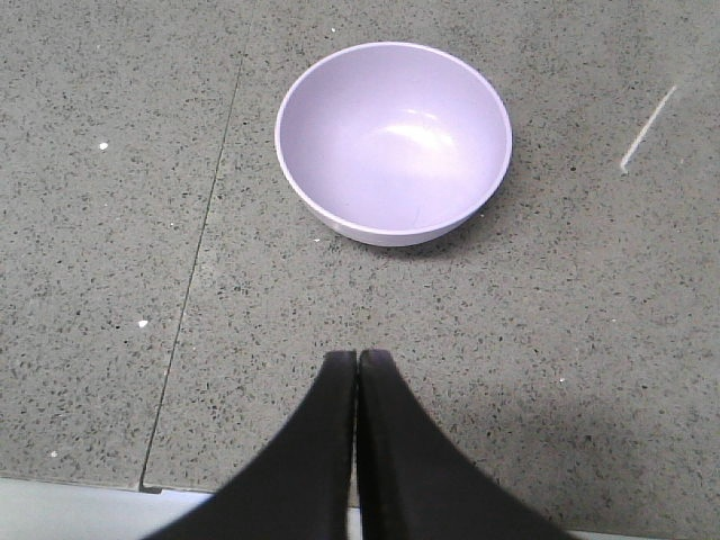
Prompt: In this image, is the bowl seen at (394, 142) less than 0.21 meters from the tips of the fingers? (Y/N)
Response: N

